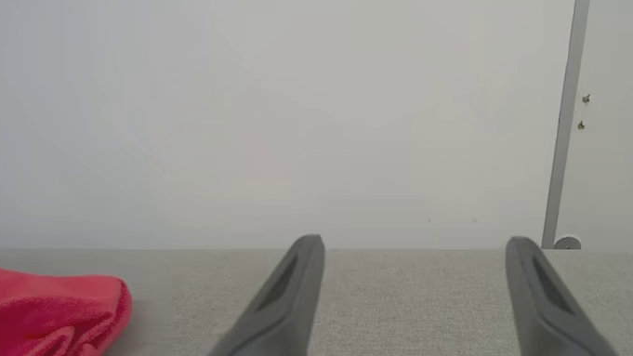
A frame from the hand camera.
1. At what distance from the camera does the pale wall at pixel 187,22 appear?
roughly 55.7 cm
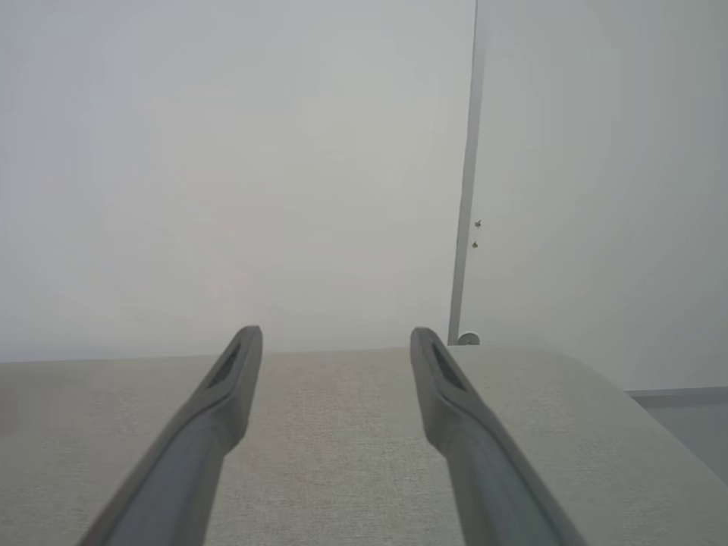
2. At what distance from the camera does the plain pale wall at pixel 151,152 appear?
roughly 50.7 cm
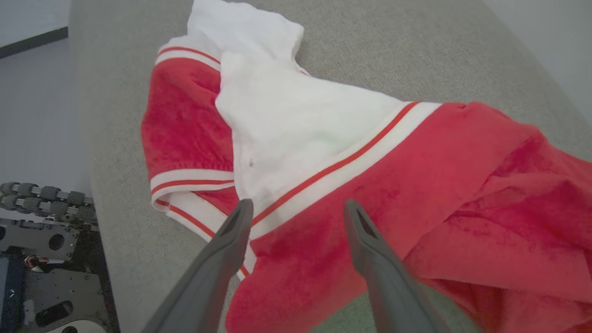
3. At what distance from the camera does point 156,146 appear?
roughly 16.7 cm
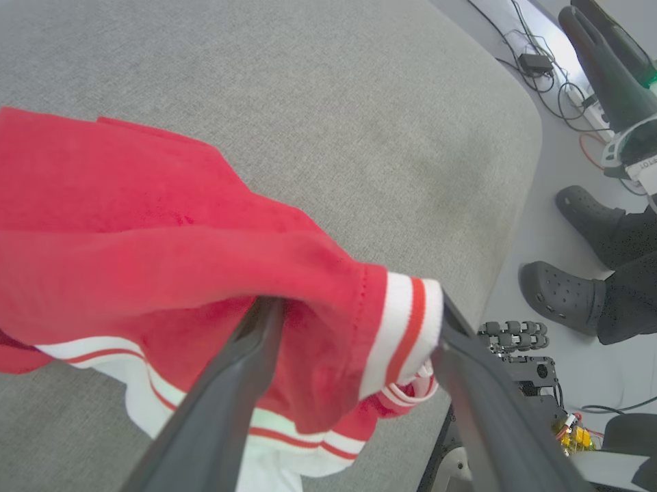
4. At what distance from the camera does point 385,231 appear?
roughly 28.7 cm
